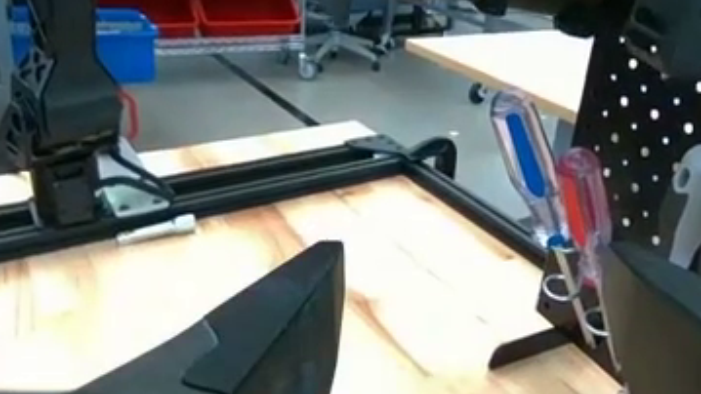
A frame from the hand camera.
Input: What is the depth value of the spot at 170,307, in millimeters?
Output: 534 mm.
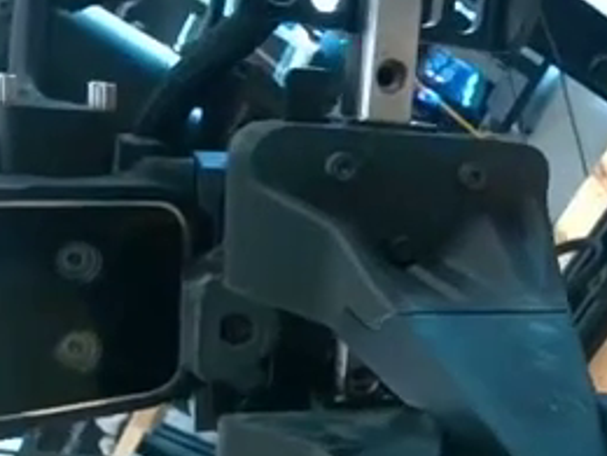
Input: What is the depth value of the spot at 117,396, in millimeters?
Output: 162 mm.
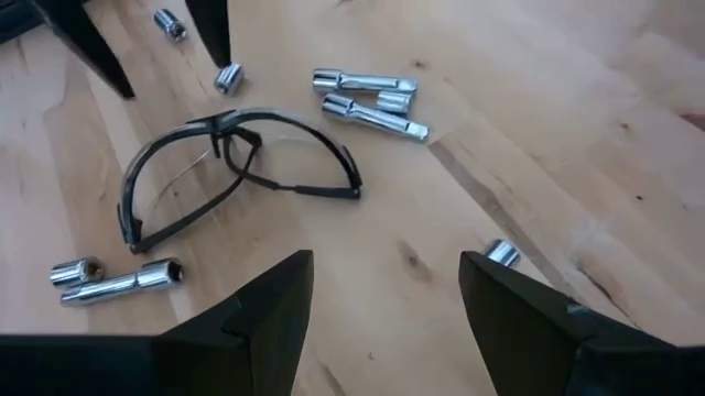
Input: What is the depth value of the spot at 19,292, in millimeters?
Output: 218 mm.
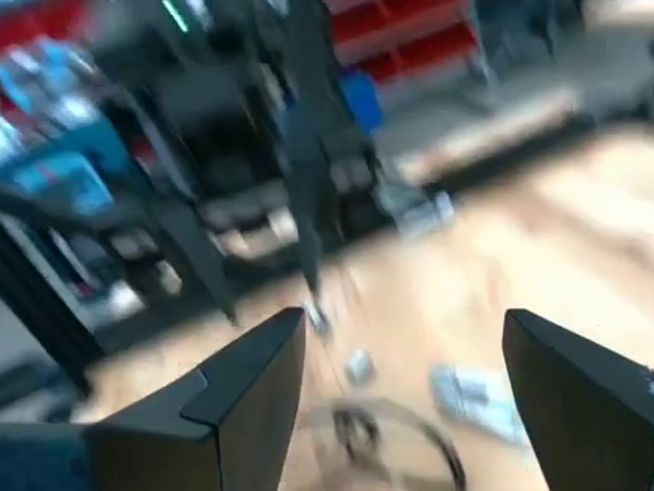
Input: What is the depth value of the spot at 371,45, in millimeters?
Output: 3447 mm.
